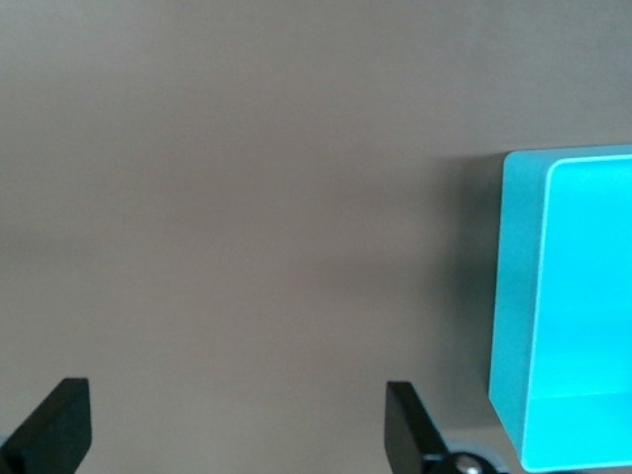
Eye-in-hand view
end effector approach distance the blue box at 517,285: 33 centimetres
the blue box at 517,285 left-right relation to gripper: right
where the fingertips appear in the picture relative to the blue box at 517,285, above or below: below
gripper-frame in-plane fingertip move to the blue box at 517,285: 25 centimetres to the right, 6 centimetres down
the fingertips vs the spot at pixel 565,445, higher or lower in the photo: higher
